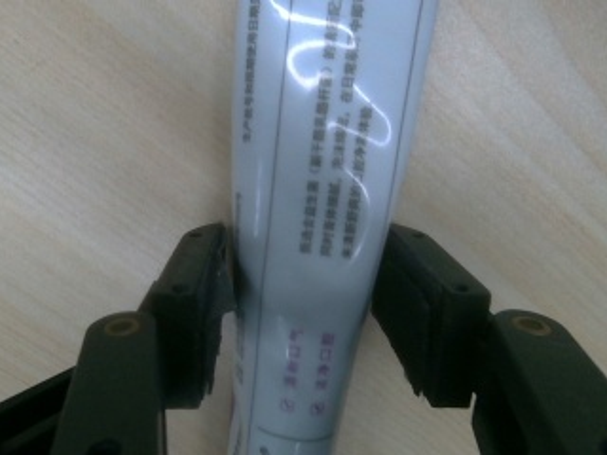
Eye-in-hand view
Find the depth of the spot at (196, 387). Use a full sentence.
The distance between the camera and the spot at (196, 387) comes out to 2.7in.
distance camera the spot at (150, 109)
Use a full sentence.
The spot at (150, 109) has a depth from the camera of 3.8in.
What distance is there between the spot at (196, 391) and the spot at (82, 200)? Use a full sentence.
Measured point to point, the spot at (196, 391) and the spot at (82, 200) are 2.5in apart.
